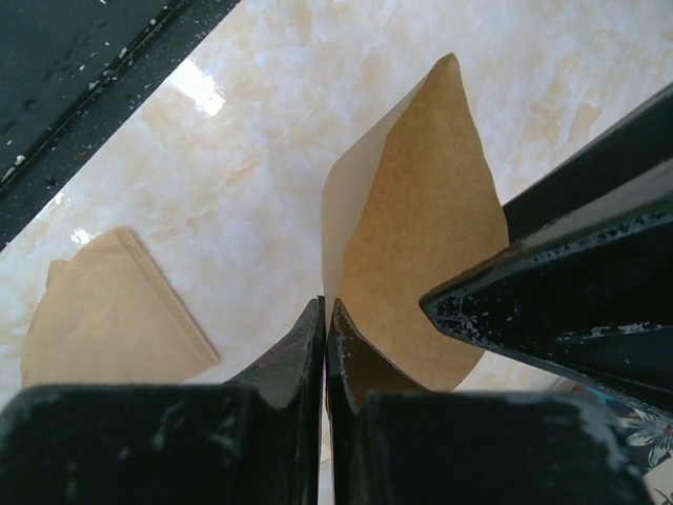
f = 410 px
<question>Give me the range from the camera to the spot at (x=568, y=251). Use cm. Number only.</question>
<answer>8.7</answer>
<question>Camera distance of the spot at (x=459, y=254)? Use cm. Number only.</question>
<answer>15.7</answer>
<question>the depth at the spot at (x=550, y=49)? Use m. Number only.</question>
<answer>0.312</answer>
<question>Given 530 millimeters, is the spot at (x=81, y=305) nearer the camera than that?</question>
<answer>yes</answer>
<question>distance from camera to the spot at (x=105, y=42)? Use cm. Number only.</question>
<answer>21.0</answer>
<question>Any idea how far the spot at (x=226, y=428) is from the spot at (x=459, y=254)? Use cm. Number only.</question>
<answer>13.7</answer>
